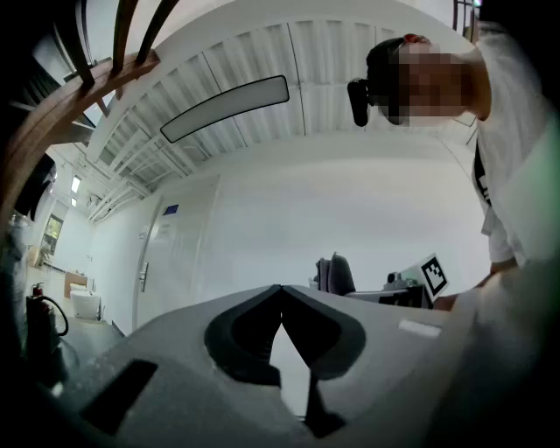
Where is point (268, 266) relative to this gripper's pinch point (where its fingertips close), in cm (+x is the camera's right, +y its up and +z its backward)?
(-8.8, -24.4, -73.7)

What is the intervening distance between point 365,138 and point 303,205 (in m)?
1.18

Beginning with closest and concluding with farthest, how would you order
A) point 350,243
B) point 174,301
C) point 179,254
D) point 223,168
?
point 350,243, point 174,301, point 179,254, point 223,168

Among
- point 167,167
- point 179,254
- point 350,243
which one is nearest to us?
point 350,243

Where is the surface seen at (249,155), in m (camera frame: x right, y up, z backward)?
(-0.364, 0.798, -1.462)

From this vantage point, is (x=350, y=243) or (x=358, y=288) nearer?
(x=358, y=288)

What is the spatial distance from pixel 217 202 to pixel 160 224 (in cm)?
94.2

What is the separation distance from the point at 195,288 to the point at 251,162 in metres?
1.35

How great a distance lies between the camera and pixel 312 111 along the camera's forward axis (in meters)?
1.21

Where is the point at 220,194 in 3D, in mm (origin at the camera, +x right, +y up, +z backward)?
(-603, 276, -1262)

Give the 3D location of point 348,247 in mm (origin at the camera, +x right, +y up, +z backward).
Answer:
(441, -164, -786)

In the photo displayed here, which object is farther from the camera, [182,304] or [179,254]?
[179,254]

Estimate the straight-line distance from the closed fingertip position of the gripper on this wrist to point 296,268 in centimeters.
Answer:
74.0

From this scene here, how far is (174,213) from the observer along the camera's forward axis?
1.34 metres

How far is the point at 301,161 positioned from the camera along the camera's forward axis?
47.95 inches

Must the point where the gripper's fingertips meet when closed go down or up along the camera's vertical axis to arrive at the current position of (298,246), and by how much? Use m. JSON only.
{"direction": "down", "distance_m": 0.110}

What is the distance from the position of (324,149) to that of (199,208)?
1.45 meters

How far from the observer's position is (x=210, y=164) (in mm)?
1591

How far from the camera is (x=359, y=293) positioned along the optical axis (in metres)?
0.16

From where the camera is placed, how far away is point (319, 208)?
3.124 feet

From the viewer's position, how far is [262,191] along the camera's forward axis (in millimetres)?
1149

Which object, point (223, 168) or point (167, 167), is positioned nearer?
point (223, 168)

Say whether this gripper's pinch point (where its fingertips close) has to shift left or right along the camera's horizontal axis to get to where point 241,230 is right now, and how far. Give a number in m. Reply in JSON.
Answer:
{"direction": "left", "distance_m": 0.310}

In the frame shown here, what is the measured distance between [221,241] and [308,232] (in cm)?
68.5

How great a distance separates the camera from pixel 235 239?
99.4 centimetres

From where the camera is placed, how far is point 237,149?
160.4 centimetres

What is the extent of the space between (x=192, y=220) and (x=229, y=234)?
20.49 inches
